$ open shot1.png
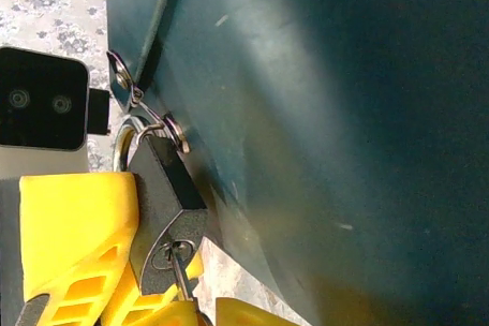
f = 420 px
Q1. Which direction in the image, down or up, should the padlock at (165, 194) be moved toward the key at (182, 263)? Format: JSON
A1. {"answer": "down"}

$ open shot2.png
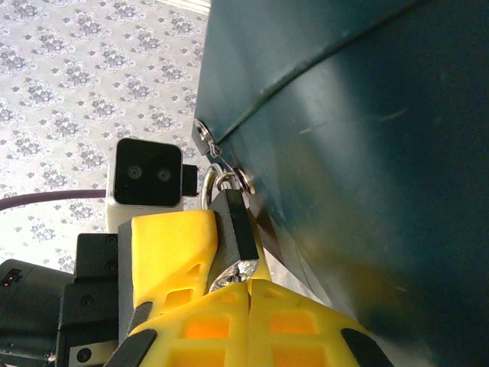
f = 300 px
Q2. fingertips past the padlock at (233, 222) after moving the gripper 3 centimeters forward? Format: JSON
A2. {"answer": true}

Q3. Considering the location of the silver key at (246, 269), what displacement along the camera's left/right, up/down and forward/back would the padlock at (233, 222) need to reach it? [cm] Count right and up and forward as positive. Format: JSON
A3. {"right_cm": 0.4, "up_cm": -1.6, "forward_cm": 0.0}

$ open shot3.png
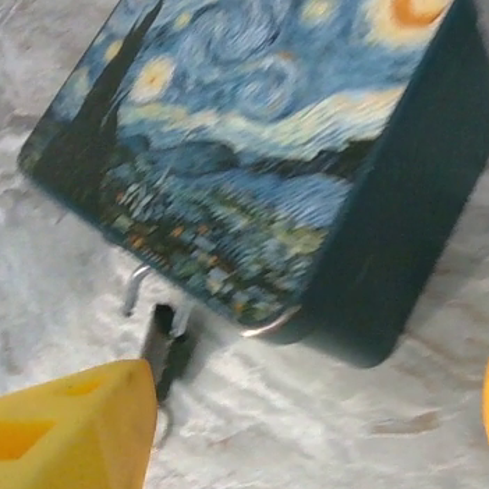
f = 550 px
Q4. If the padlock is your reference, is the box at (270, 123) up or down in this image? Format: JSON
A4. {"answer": "up"}

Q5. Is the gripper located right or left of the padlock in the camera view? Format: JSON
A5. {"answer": "right"}

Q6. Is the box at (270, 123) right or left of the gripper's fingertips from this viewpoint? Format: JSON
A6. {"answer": "left"}

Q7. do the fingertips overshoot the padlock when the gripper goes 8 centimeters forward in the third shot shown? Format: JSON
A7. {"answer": false}

